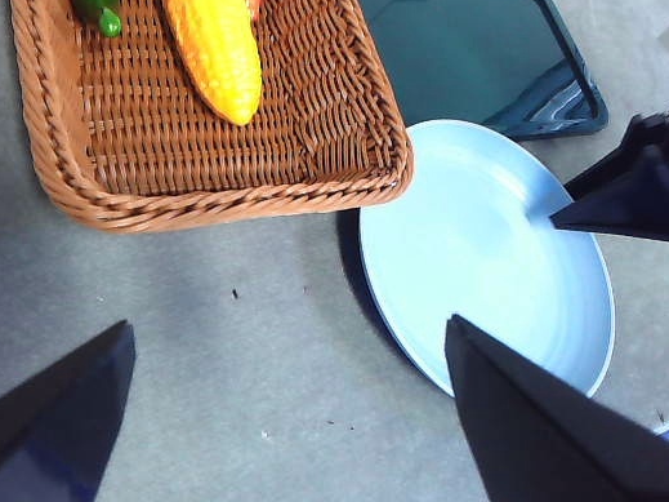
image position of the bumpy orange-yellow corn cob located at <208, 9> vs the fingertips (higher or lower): higher
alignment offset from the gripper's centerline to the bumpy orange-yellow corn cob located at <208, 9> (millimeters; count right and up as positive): (-47, +52)
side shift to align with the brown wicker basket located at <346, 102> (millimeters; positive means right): +31
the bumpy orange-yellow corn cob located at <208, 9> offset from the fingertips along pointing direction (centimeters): 23.3
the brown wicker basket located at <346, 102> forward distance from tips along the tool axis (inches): 9.6
